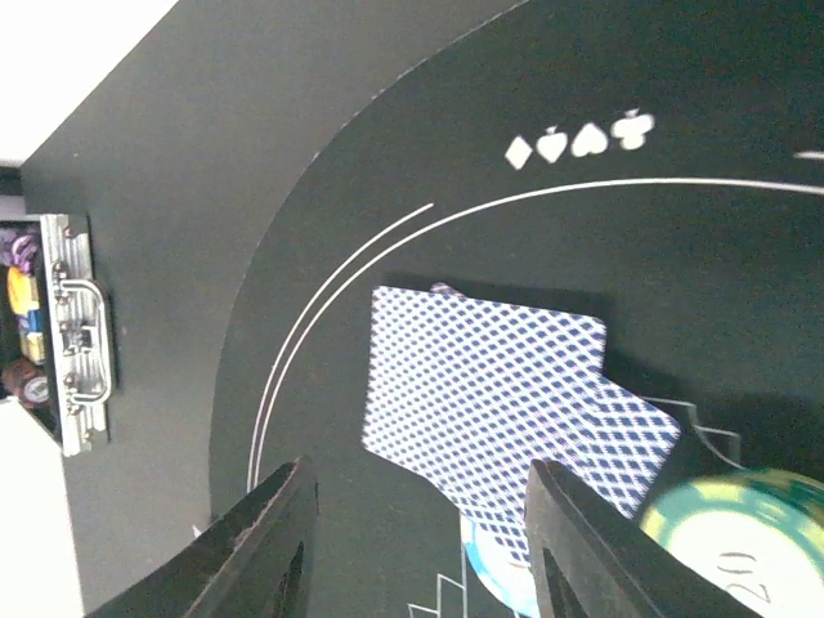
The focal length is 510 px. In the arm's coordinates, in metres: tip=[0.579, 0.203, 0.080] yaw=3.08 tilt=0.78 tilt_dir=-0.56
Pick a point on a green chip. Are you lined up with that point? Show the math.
Green chip: pixel (747, 528)
Spot straight below the gripper: (554, 415)
Offset right in the image ≈ 0.046 m
Offset up in the image ≈ -0.012 m
Image right, in the arm's axes = (cos(yaw), sin(yaw)) = (cos(3.08), sin(3.08)) = (-0.998, 0.062)
Image up, in the arm's axes = (-sin(yaw), cos(yaw)) = (-0.062, -0.998)
Move = offset right × image right + offset up × image up = 0.046 × (-0.998, 0.062) + (-0.012) × (-0.062, -0.998) = (-0.045, 0.015) m
Goal = tip + move = (0.579, 0.203) + (-0.045, 0.015) = (0.534, 0.218) m
Length of the move = √((-0.045)² + 0.015²) = 0.047 m
Lined up (within 0.02 m)? 0.047 ≥ 0.02, so no
